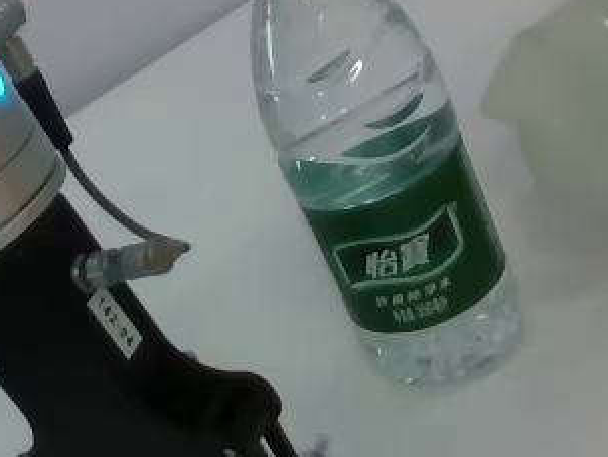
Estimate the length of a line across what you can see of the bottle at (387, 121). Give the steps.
Real span: about 5.8 cm
Opposite edges: (281, 164), (449, 97)
Span in pixels = sqrt((449 - 281)^2 + (164 - 97)^2) = 181 px
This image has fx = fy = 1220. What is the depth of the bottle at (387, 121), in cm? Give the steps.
Distance from the camera = focal length * real span / span in pixels = 1220 * 5.8 / 181 = 39.1 cm
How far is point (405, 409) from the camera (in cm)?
43.6
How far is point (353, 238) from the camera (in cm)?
40.3
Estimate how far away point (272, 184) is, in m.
0.631
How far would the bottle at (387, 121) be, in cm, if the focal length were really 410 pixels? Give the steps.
Distance from the camera = focal length * real span / span in pixels = 410 * 5.8 / 181 = 13.1 cm
